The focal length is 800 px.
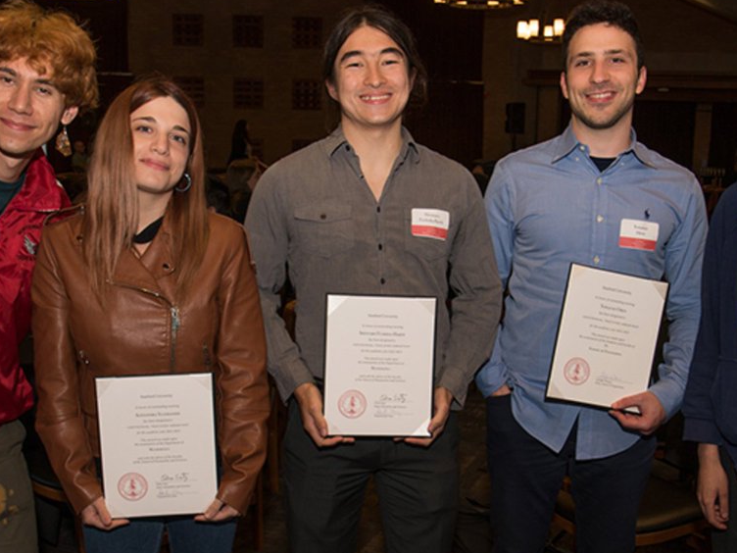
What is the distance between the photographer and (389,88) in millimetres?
1919

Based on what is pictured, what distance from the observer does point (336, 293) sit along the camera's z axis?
1.89 metres

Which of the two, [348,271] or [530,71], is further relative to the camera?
[530,71]

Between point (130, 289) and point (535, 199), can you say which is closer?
point (130, 289)

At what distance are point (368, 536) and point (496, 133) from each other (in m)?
13.9

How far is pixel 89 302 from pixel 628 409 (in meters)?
1.30

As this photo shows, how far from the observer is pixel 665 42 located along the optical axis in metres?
15.7

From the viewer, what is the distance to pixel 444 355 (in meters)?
2.00

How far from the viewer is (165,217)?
5.98 feet

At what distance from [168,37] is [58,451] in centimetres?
1475

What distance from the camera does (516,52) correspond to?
53.0 feet

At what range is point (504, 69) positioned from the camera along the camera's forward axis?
16.2m

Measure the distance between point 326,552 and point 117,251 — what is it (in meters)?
0.89

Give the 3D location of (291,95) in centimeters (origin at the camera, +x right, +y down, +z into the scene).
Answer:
(-150, -353, 1559)

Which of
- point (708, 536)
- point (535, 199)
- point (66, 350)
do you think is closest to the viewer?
point (66, 350)

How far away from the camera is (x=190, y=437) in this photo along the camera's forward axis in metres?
1.73

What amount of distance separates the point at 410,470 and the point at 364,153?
79 cm

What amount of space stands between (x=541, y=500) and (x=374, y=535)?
1.40 m

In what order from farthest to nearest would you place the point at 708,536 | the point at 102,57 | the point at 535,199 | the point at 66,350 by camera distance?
the point at 102,57, the point at 708,536, the point at 535,199, the point at 66,350

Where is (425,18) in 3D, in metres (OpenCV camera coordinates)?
(1.14, -5.16, 15.98)

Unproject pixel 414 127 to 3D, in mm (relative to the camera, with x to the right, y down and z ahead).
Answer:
(887, -2895, 15578)

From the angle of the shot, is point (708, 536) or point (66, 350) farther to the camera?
point (708, 536)

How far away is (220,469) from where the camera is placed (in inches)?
72.8
